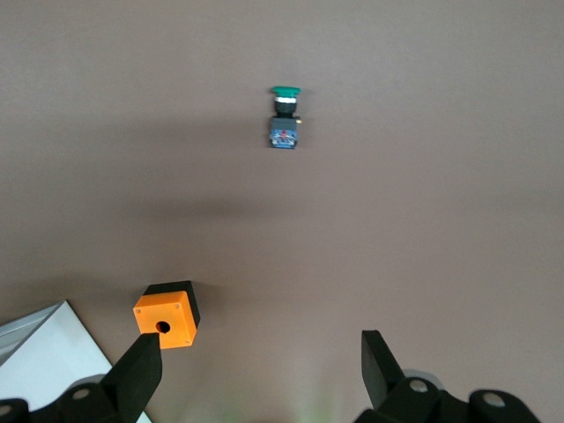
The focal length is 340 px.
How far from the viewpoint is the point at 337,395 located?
63.7 centimetres

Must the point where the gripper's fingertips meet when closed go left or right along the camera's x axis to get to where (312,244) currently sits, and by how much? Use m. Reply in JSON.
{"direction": "right", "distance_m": 0.054}

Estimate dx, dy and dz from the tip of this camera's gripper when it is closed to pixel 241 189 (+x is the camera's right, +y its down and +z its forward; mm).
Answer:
(-52, -95, 336)

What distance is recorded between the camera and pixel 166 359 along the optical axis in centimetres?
60.5

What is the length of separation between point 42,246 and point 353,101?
518mm

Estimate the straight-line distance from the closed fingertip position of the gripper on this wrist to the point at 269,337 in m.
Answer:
0.454

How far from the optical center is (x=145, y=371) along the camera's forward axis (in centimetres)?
13.3

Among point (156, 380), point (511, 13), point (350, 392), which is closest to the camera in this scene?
point (156, 380)

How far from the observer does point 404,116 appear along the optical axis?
0.465 metres

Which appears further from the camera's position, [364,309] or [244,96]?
[364,309]

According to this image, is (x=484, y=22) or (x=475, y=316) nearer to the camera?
(x=484, y=22)

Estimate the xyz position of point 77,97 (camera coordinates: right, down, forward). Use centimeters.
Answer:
(-27.9, -15.6, 45.5)

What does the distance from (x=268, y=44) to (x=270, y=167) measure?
0.528 feet

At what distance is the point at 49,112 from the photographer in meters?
0.462

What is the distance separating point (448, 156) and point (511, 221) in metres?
0.151

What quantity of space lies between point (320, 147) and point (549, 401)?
656mm

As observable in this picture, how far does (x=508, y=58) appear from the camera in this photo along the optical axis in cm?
44.0

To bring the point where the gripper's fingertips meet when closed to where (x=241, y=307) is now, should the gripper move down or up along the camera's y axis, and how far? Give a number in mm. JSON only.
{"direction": "down", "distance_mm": 99}

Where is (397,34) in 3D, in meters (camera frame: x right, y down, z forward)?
(0.145, -0.227, 0.430)

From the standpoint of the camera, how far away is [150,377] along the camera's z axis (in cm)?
13.9

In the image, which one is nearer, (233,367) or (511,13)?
(511,13)

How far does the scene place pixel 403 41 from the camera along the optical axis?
43.3 centimetres

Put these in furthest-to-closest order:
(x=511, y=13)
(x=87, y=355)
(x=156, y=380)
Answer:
(x=87, y=355) > (x=511, y=13) > (x=156, y=380)

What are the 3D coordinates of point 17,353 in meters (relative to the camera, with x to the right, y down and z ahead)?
(-0.353, 0.187, 0.447)

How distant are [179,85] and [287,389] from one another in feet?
1.806

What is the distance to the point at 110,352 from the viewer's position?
599 mm

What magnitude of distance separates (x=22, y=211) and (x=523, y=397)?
0.924 m
